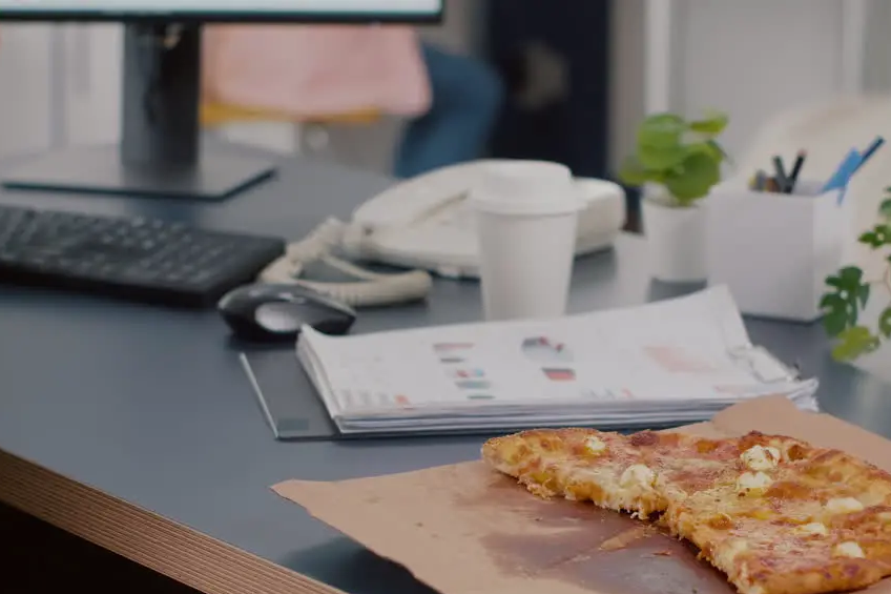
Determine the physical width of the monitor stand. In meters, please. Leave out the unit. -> 0.22
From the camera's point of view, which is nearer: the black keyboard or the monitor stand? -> black keyboard
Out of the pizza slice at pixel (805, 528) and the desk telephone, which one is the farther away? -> desk telephone
